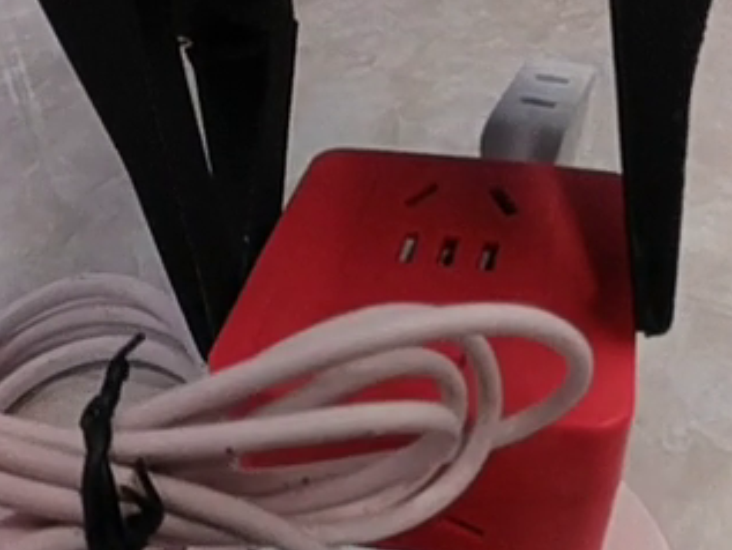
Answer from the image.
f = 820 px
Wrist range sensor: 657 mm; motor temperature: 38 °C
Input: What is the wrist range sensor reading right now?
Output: The wrist range sensor reads 657 mm.
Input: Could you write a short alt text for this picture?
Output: A bundled white cable lies across a red power socket block, with black gripper fingers on either side.
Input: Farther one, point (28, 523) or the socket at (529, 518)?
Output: It would be the socket at (529, 518).
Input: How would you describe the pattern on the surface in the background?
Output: Mottled, marble-like
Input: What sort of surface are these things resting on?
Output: A pale, stone-like surface
